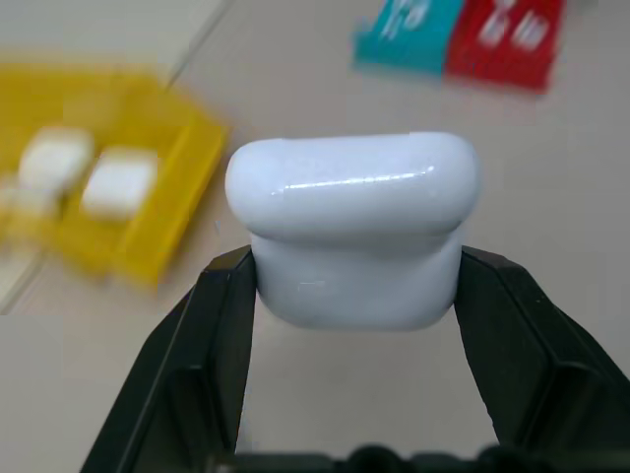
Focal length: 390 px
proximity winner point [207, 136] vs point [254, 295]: point [254, 295]
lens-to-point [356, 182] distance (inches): 2.9
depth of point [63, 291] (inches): 9.4
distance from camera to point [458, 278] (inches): 3.6
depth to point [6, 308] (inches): 9.4
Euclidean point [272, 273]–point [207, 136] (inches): 6.7
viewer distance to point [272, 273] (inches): 3.6
